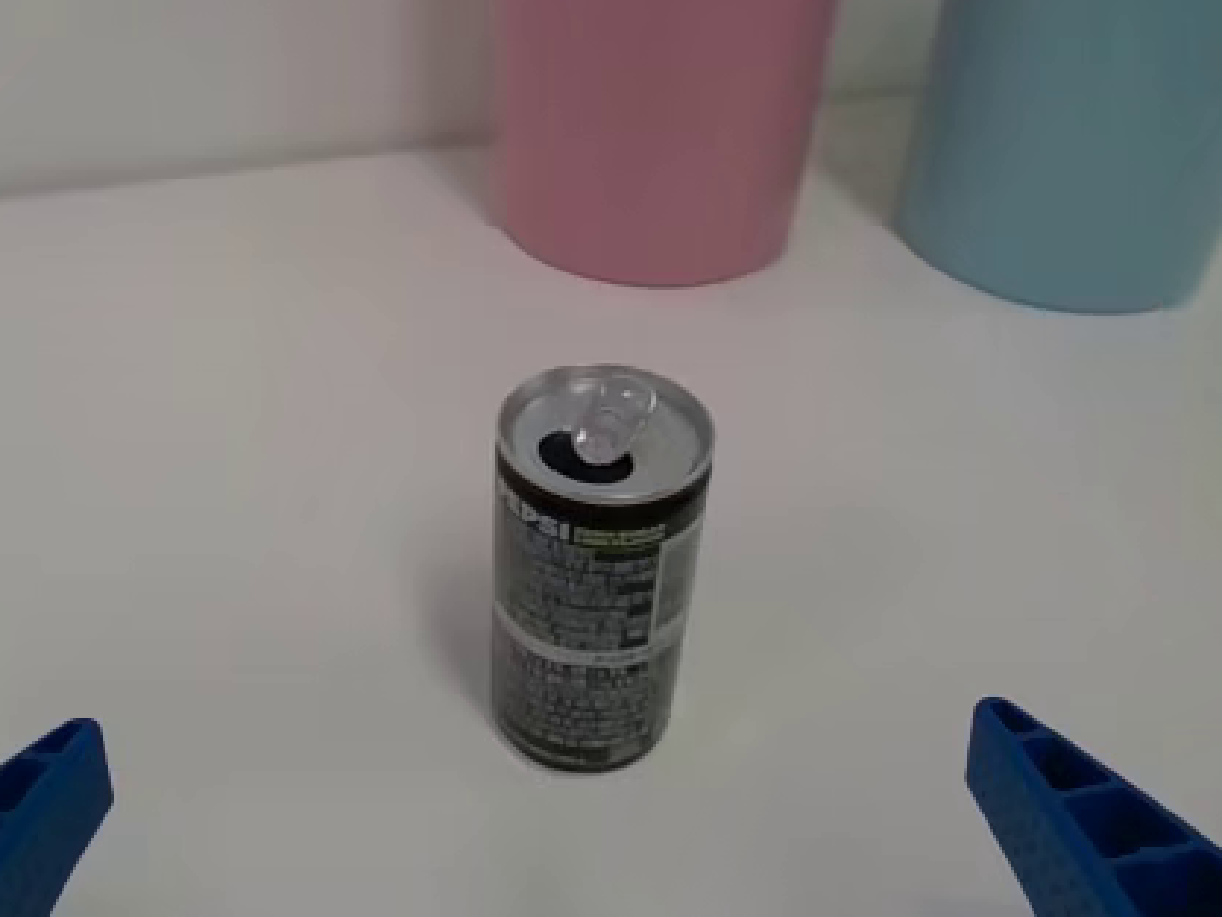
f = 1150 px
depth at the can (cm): 27
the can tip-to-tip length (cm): 11
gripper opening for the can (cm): 5
